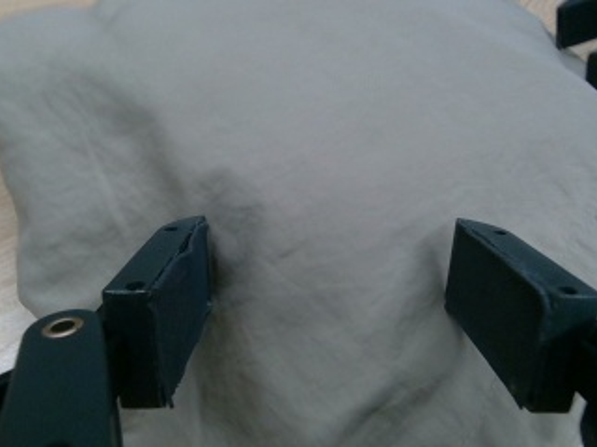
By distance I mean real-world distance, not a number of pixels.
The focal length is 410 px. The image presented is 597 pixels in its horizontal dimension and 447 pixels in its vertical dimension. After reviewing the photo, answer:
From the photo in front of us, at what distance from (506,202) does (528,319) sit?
0.085 m

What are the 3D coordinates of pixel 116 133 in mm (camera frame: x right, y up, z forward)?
(-65, 32, 142)

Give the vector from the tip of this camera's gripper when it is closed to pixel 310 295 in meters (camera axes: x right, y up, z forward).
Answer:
(-0.004, -0.014, 0.001)

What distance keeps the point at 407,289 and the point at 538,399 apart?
0.142ft

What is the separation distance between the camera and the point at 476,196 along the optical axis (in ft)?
0.480

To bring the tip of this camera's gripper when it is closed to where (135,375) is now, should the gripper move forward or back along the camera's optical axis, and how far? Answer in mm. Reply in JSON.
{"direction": "back", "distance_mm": 46}

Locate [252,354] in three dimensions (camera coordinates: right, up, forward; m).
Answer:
(-0.011, -0.032, 0.097)

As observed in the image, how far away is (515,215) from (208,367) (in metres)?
0.112

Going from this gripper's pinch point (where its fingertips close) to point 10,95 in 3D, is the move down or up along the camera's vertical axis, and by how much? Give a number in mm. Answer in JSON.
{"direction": "up", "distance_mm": 56}

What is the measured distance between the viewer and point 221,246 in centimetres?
11.8

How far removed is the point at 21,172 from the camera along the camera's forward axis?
131 mm

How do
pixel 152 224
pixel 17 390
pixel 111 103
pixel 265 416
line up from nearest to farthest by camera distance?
1. pixel 17 390
2. pixel 265 416
3. pixel 152 224
4. pixel 111 103

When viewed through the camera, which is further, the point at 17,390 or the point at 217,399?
the point at 217,399

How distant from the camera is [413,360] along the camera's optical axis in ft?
0.319

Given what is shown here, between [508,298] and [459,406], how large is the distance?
0.108ft

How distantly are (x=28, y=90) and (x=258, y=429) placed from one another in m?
0.152

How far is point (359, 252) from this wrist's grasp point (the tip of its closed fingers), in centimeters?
2.0

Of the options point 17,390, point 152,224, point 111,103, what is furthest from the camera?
point 111,103

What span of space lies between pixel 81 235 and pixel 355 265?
0.267ft

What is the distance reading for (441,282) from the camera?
110 millimetres

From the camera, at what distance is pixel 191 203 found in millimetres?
123

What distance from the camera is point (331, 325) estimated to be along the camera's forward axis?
0.343ft

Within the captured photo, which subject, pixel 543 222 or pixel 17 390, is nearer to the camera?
pixel 17 390

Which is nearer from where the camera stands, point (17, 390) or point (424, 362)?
point (17, 390)

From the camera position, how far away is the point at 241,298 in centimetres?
10.9

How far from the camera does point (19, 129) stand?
0.142m

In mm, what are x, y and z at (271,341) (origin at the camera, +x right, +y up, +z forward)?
(-7, -29, 100)
